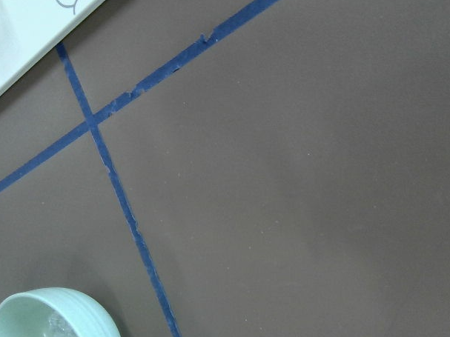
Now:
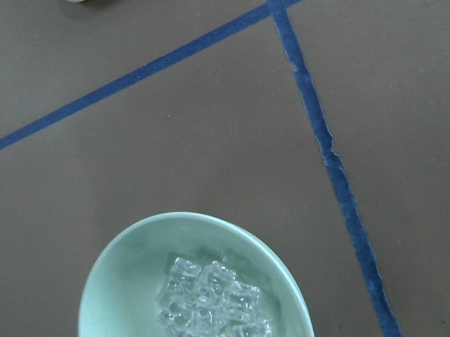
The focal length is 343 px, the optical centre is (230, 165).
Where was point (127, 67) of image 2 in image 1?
[13, 165]
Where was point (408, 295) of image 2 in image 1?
[189, 328]
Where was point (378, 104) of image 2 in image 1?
[158, 198]
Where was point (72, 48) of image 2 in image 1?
out of view
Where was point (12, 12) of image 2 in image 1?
out of view
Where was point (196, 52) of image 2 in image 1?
[51, 156]
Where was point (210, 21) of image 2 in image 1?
[55, 132]
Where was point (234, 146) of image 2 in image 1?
[83, 225]
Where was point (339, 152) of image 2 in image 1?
[141, 231]
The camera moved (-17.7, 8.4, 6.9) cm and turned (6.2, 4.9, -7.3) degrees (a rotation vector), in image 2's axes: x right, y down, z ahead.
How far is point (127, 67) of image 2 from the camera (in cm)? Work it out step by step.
In image 1: (13, 165)
Lens distortion: small
Without the rotation = (13, 165) rotated by (-6.2, -4.9, 7.3) degrees = (-31, 172)
Disparity in x = -31 - 127 = -158 px
Pixels from centre = -31 - 230 = -261 px
Depth = (focal length * move right - pixels from centre * move ahead) / disparity = (343 * (-17.7) - (-261) * 6.9) / (-158) = (-6071.1 - (-1800.9)) / (-158) = -4270.2 / (-158) = 27.0 cm
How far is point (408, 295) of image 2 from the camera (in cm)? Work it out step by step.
In image 1: (189, 328)
Lens distortion: small
Without the rotation = (189, 328) rotated by (-6.2, -4.9, 7.3) degrees = (131, 370)
Disparity in x = 131 - 408 = -277 px
Pixels from centre = 131 - 230 = -99 px
Depth = (focal length * move right - pixels from centre * move ahead) / disparity = (343 * (-17.7) - (-99) * 6.9) / (-277) = (-6071.1 - (-683.1)) / (-277) = -5388 / (-277) = 19.5 cm
